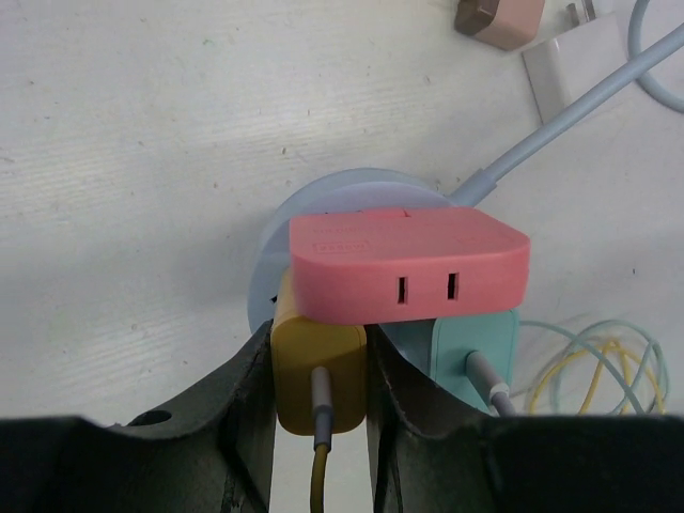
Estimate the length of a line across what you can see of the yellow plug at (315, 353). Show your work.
Real size ≈ 2.7 cm
Edges: (271, 353), (366, 353)
Size in the image = 366 − 271 = 95 px
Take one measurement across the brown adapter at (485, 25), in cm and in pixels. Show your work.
Real size ≈ 4.8 cm
Edges: (455, 25), (538, 25)
Size in the image = 538 − 455 = 83 px
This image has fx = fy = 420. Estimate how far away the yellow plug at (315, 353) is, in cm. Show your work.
Depth = focal length × real size / size in the image = 420 × 2.7 / 95 = 11.9 cm
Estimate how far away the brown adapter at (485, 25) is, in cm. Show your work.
Depth = focal length × real size / size in the image = 420 × 4.8 / 83 = 24.3 cm
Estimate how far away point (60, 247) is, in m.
0.222
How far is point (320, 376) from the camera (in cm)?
11.8
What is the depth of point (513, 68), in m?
0.274
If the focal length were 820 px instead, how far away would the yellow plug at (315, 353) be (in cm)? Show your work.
Depth = focal length × real size / size in the image = 820 × 2.7 / 95 = 23.3 cm
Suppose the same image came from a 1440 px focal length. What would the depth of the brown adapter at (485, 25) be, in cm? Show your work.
Depth = focal length × real size / size in the image = 1440 × 4.8 / 83 = 83.3 cm
